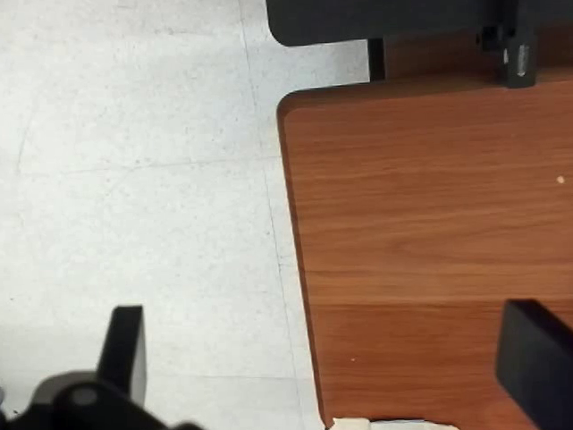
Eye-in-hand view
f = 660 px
Q1. distance from camera to point [10, 113] in feet? Leave out the unit.
A1. 4.7

Q2. How far is point [215, 311] from me, looking through this camera in feet? Leave out the unit.
A2. 5.4

Q3. What depth would a depth sensor at the camera report for point [190, 157] in feet? Leave out the unit.
A3. 4.7

Q4. Camera-to-point [465, 185] range in feet? Leave out the unit.
A4. 1.7

Q5. Which has more distance from the camera: point [453, 17] or point [211, 72]?
A5. point [211, 72]

